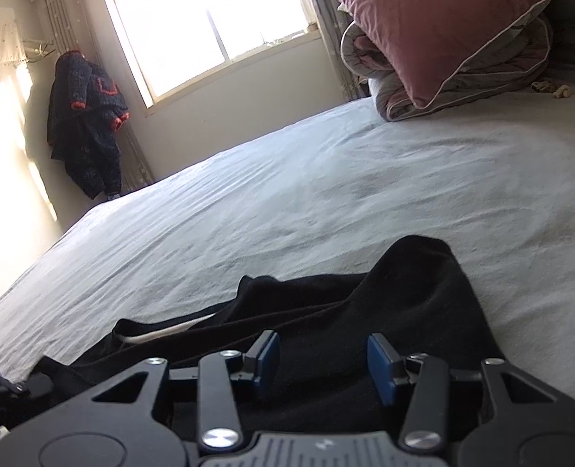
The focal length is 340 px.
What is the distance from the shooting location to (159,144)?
8.260ft

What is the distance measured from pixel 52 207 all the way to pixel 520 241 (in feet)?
8.626

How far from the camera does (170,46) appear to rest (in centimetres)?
228.7

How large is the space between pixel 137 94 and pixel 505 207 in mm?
2724

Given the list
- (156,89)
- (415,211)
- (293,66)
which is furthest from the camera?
(156,89)

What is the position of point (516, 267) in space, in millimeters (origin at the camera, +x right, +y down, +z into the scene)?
(149, 20, 188)

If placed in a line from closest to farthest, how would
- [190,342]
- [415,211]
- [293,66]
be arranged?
[190,342]
[415,211]
[293,66]

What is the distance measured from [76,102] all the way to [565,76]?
2594 mm

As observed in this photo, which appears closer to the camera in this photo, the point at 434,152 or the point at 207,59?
the point at 434,152

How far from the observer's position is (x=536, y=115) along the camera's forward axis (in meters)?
0.400

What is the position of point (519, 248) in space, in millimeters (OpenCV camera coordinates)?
(162, 8, 202)

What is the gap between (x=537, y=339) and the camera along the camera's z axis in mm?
137

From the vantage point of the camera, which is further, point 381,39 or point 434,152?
point 381,39

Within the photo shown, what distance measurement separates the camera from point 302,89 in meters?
2.247

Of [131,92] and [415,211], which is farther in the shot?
[131,92]

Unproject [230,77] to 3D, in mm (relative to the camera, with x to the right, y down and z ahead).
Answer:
(-424, -1115, 2278)

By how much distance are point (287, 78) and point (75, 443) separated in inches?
96.70

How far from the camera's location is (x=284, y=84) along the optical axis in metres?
2.254

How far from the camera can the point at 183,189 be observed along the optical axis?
987 millimetres

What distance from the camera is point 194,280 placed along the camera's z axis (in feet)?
1.238

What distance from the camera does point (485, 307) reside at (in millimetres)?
175

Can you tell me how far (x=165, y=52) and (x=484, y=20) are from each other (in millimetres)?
2517

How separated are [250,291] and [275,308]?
0.099 feet
